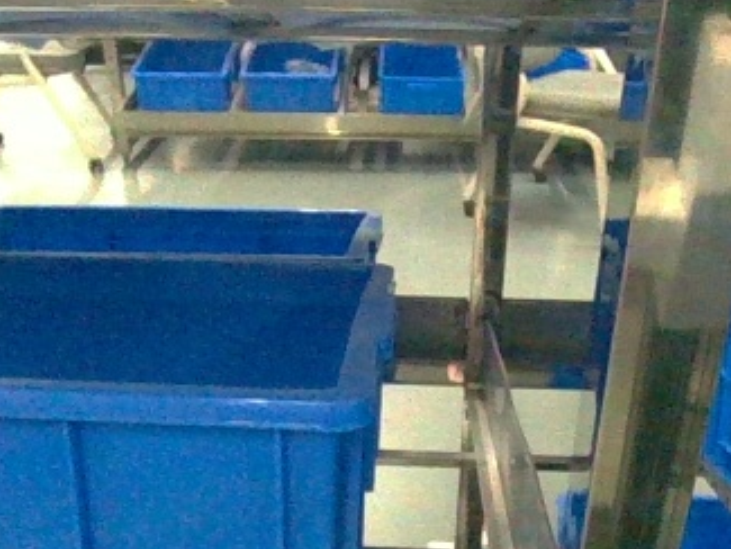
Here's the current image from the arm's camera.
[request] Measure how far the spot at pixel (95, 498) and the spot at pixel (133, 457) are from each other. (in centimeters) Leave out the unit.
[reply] 3.2
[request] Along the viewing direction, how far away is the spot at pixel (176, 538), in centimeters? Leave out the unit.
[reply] 44.1
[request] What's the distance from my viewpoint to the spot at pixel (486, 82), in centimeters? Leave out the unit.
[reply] 103.8
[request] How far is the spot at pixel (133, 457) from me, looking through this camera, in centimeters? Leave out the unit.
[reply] 43.1
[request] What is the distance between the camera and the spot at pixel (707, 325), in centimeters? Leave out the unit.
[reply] 30.5
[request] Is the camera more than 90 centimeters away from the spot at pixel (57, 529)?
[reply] No.
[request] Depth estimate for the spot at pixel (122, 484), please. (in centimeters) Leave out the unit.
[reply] 43.5
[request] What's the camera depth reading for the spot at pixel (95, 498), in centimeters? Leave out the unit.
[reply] 43.9
